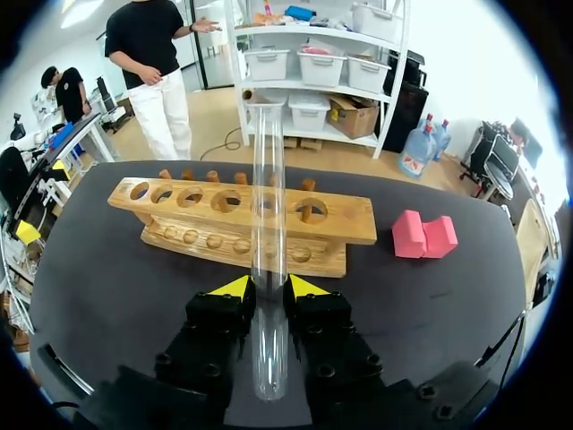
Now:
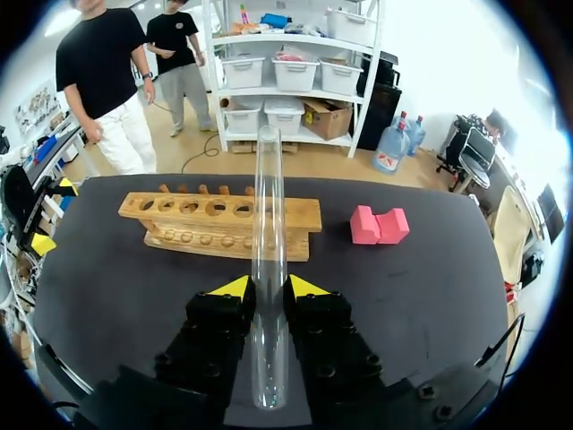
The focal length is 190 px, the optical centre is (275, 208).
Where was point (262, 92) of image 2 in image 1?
[287, 86]
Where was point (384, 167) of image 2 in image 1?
[409, 170]
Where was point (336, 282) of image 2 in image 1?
[374, 305]
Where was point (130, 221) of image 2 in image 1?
[126, 214]
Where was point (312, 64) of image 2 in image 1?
[339, 59]
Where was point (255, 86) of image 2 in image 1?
[280, 79]
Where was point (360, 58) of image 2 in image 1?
[387, 56]
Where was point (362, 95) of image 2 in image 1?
[389, 94]
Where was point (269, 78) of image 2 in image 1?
[294, 71]
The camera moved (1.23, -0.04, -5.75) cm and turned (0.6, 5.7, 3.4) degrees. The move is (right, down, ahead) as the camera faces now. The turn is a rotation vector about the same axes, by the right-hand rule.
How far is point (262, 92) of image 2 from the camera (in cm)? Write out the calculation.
In image 1: (287, 86)
Lens distortion: too large to triangulate
Depth by eye: about 115.6 cm
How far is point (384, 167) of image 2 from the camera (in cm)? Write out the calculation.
In image 1: (409, 170)
Lens distortion: too large to triangulate
Depth by eye: about 143.3 cm
